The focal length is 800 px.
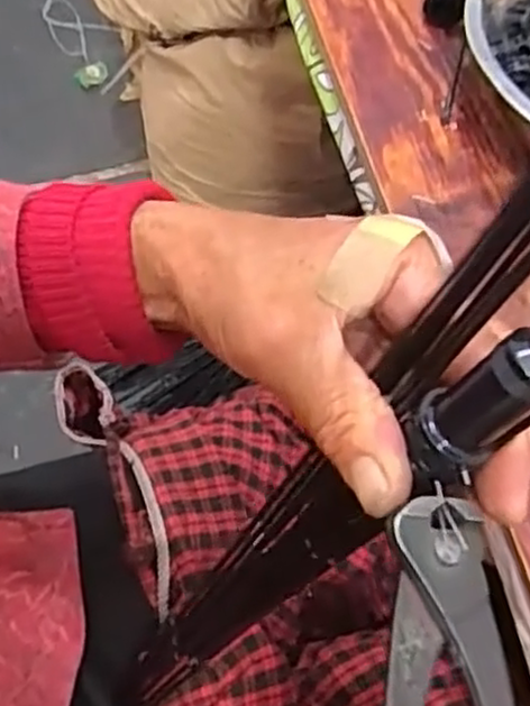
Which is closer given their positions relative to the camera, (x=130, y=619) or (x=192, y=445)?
(x=130, y=619)

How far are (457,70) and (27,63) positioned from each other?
1.477 metres

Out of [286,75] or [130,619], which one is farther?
[286,75]

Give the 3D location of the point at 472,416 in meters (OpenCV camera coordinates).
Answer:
(0.055, 0.017, 0.212)

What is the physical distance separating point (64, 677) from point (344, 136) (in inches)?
13.49

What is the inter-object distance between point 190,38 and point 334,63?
25.02 inches

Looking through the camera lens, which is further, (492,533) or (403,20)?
(403,20)

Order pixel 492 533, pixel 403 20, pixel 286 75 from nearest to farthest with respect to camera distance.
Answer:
pixel 492 533, pixel 403 20, pixel 286 75

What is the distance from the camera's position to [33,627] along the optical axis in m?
0.431

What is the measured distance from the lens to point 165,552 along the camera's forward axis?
0.513 meters

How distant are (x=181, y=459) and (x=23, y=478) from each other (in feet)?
0.352

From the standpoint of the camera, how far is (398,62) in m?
0.466

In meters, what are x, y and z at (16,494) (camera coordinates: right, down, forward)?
(-0.164, 0.093, 0.537)

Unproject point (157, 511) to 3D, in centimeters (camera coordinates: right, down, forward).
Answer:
(-6.9, 10.1, 52.3)

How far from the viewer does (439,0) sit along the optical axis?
1.515 ft

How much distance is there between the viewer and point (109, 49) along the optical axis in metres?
1.531

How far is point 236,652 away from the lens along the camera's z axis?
479mm

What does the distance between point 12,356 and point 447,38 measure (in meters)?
0.322

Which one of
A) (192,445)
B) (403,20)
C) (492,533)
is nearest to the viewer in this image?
(492,533)

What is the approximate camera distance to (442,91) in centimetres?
45.9

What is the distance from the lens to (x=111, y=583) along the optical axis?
20.23 inches

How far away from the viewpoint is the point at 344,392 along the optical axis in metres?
0.233

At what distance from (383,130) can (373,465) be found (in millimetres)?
274
